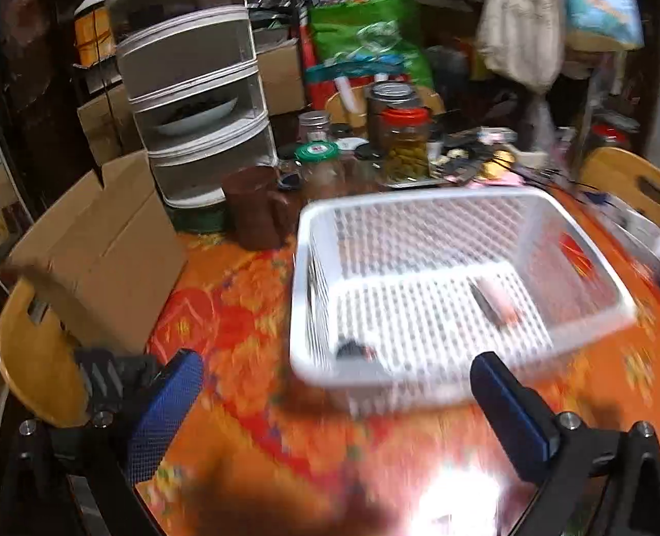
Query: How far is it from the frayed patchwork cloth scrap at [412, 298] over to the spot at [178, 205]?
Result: I'd need a view that shows the frayed patchwork cloth scrap, and this one doesn't.
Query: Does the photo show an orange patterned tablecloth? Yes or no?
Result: Yes.
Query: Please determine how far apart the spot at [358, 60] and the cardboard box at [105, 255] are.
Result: 88 centimetres.
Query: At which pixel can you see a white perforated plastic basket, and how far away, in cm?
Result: [453, 224], 36 centimetres
